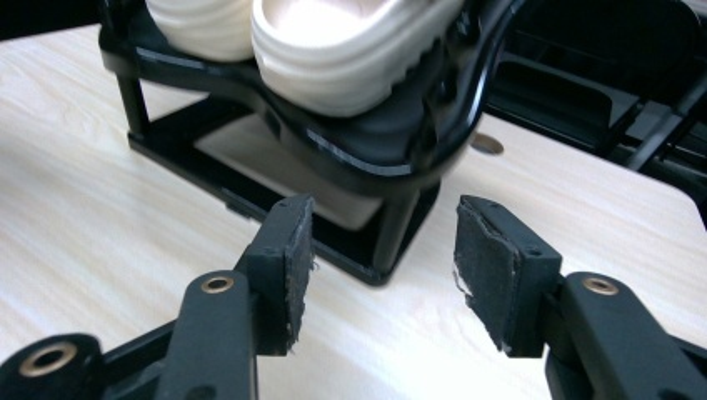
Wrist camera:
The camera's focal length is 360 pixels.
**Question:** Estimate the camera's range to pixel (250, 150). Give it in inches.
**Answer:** It's 14.0 inches away.

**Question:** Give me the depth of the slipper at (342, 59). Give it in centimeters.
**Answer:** Looks like 18.5 centimeters.

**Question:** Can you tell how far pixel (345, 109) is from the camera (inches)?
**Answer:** I'd estimate 8.3 inches.

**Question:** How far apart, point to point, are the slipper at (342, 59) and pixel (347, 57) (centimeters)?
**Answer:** Estimated: 0.3 centimeters.

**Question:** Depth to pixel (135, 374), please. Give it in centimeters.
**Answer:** Roughly 6.1 centimeters from the viewpoint.

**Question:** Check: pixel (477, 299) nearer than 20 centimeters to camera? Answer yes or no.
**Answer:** Yes.

